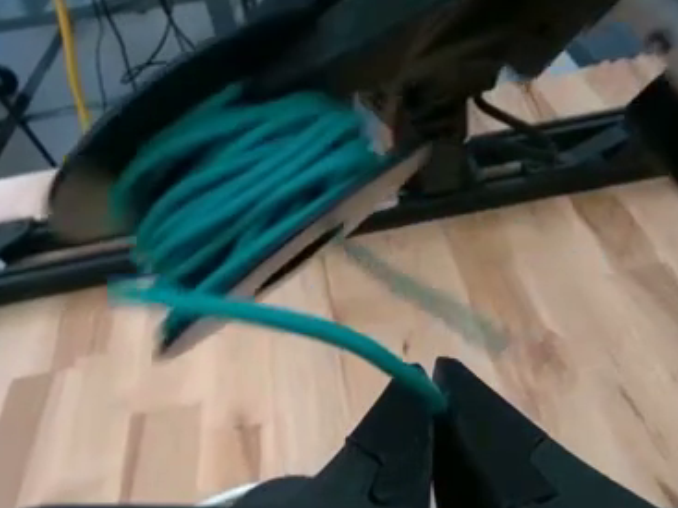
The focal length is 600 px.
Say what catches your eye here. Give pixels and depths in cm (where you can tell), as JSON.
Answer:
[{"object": "single teal strand", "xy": [416, 379]}, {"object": "coil", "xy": [244, 169], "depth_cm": 10.9}]

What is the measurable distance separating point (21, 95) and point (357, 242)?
257.9cm

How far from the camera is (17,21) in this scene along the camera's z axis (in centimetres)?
203.8

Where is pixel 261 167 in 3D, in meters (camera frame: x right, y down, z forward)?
(-0.014, -0.015, 0.109)

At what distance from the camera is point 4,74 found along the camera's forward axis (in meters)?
2.637

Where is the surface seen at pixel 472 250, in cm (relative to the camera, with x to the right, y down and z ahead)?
(9.5, -0.2, 42.3)

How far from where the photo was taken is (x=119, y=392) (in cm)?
38.2

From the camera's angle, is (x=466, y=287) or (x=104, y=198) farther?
(x=466, y=287)

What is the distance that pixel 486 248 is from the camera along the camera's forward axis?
1.384 ft

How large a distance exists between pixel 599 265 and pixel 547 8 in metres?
0.291

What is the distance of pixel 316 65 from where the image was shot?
0.115 metres

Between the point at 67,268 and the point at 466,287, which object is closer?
the point at 466,287

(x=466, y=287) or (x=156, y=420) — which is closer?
(x=156, y=420)

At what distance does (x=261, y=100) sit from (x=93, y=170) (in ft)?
0.107

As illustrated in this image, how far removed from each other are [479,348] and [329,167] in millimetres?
273

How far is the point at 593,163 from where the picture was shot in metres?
0.434

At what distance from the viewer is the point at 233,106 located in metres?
0.114

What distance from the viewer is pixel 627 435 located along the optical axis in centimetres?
30.0
